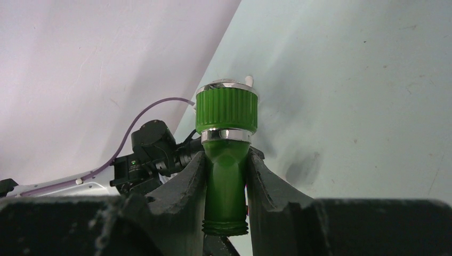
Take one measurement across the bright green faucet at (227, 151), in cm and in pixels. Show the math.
True size ≈ 8.0 cm
Edge pixels: (227, 79), (227, 236)
Size in pixels = 236 − 79 = 157 px
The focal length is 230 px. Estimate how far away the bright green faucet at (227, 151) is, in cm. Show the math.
Depth = focal length × true size / size in pixels = 230 × 8.0 / 157 = 11.7 cm
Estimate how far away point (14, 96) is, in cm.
58.1
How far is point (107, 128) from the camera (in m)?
0.74
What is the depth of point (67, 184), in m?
0.41
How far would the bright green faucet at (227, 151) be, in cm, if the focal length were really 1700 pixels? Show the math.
Depth = focal length × true size / size in pixels = 1700 × 8.0 / 157 = 86.6 cm
